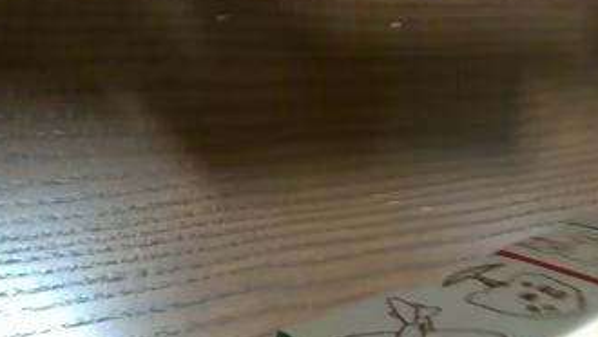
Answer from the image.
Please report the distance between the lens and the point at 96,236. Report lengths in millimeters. 135
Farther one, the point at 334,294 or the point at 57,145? point at 334,294
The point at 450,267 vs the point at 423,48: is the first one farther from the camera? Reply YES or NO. YES.
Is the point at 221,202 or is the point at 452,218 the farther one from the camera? point at 452,218
